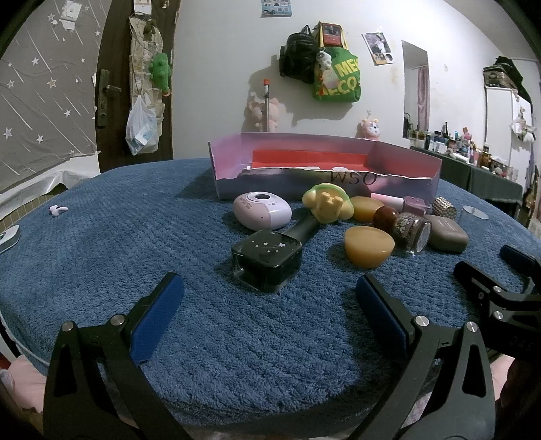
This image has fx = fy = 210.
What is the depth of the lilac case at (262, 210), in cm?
17.7
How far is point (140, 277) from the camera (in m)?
0.114
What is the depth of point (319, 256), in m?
0.142
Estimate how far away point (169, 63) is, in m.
1.038
